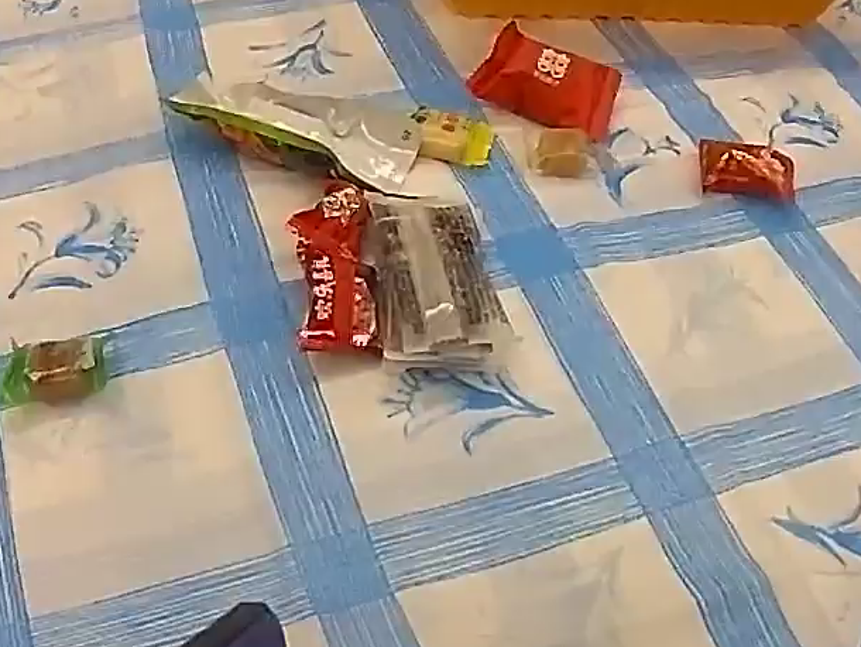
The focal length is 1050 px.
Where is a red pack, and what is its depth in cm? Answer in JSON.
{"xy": [527, 78], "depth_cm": 47.8}
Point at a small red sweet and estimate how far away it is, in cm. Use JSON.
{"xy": [730, 167], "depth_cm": 47.5}
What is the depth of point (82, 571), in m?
0.309
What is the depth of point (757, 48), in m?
0.575
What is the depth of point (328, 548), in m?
0.332
